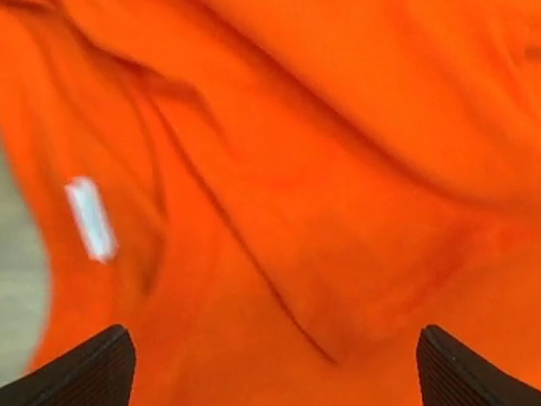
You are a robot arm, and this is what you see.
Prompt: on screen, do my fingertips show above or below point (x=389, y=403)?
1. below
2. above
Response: 2. above

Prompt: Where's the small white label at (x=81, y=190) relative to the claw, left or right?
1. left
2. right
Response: 1. left

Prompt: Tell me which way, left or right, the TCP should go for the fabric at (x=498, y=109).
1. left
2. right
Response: 2. right

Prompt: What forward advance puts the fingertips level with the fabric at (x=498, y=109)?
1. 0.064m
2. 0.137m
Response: 2. 0.137m

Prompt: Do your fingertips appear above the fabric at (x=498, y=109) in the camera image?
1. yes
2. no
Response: 2. no

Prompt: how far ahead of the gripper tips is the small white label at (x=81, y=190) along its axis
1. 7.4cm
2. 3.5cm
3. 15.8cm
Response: 1. 7.4cm

